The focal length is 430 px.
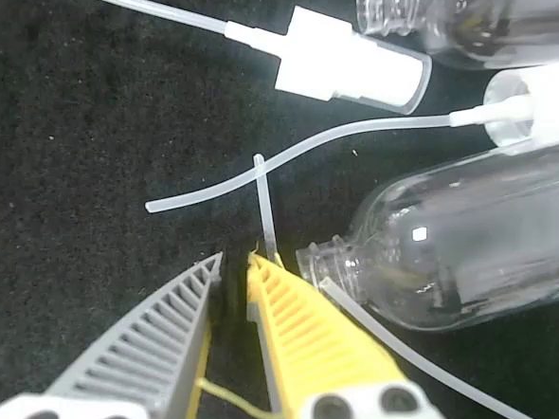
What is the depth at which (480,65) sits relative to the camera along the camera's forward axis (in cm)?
13.3

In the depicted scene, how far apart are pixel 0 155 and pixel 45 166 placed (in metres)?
0.015

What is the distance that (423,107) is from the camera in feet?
0.455

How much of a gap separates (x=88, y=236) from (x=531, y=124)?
135 mm

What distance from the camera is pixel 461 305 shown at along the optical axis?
0.366 feet

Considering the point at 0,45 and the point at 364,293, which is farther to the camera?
the point at 0,45

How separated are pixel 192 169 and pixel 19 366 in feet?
0.268

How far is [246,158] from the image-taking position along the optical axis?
0.138m

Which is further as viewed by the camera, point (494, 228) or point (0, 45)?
point (0, 45)

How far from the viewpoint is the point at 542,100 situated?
0.391 feet

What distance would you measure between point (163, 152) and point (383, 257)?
0.075 metres

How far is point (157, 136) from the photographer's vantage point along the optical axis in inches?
5.42

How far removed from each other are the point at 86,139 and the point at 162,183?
1.11 inches

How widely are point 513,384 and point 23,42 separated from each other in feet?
0.620

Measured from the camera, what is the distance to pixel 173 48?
0.454 feet

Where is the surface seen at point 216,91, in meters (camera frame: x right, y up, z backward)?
(-0.020, 0.038, -0.138)

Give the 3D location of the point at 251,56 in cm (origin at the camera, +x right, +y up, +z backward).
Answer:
(-0.9, 5.0, -13.9)

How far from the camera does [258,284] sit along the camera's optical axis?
0.362ft

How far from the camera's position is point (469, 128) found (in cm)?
13.9

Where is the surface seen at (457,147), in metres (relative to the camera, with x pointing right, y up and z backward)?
(0.056, 0.020, -0.139)
